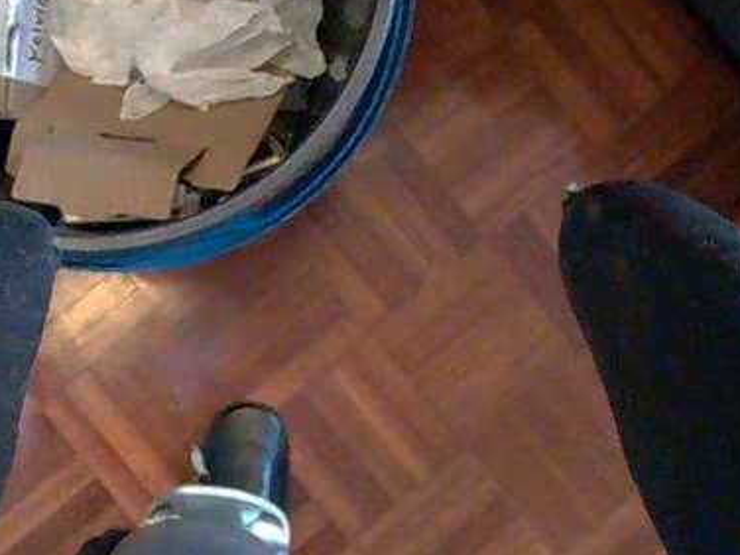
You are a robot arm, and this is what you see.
Input: What's the straight distance from the spot at (x=587, y=117) over to the white printed label at (x=2, y=6) (centimeters)?
Output: 45
Input: Between the spot at (x=689, y=308) and the crumpled white tissue at (x=193, y=14), how far is it (centimeters)?
Output: 46
Input: distance the spot at (x=670, y=345) and the spot at (x=166, y=471)
Use centimeters.
Output: 60
